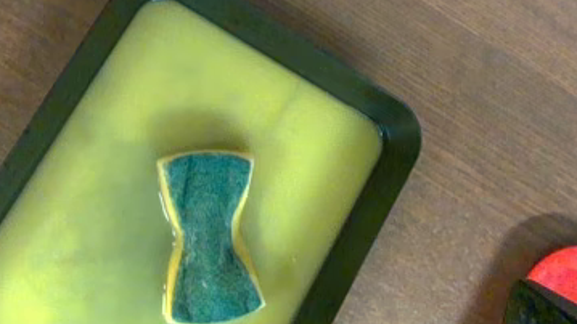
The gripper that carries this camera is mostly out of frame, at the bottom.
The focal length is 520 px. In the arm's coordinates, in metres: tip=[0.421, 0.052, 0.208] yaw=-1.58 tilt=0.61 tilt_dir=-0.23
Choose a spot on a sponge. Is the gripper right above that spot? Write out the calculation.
Sponge: pixel (211, 295)
Going straight down, the gripper lands at: (195, 237)
Error right in the image: about 0.009 m
Error up in the image: about -0.030 m
Image right, in the arm's axes = (cos(yaw), sin(yaw)) = (cos(-1.58), sin(-1.58)) = (-0.009, -1.000)
Image up, in the arm's axes = (-sin(yaw), cos(yaw)) = (1.000, -0.009)
Move = error right * image right + error up * image up = 0.009 * (-0.009, -1.000) + (-0.030) * (1.000, -0.009) = (-0.030, -0.009) m
New position = tip + move = (0.421, 0.052) + (-0.030, -0.009) = (0.391, 0.043) m
Distance to move = sqrt((-0.030)^2 + (-0.009)^2) = 0.031 m
Lined up (within 0.02 m)? 0.031 >= 0.02, so no
